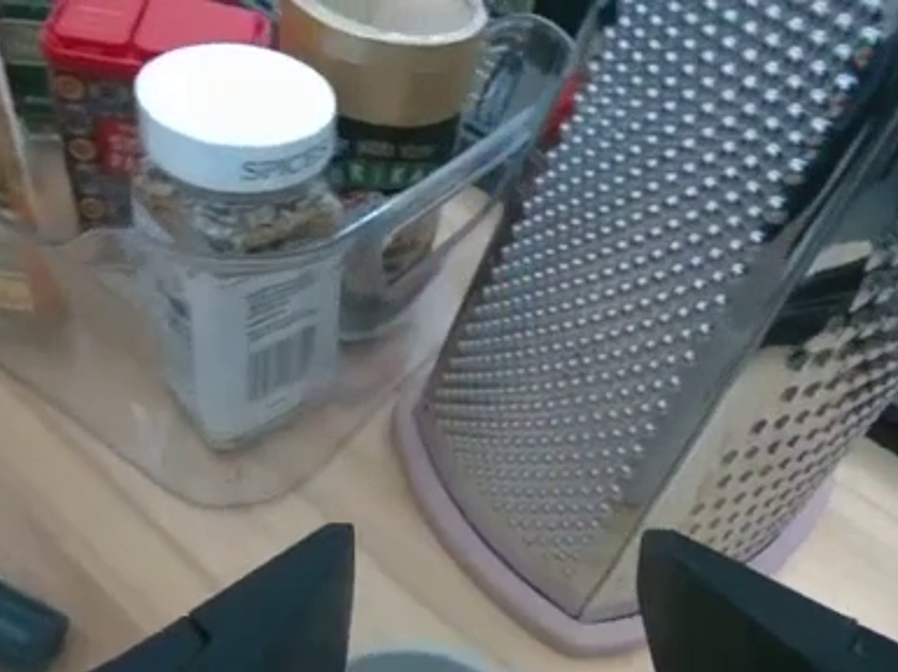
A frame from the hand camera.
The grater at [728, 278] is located 0.068 metres from the end effector's fingertips.
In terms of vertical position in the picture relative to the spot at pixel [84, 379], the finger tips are further down.
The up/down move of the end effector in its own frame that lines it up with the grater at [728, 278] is 0.032 metres up.
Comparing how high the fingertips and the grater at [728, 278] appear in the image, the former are lower.
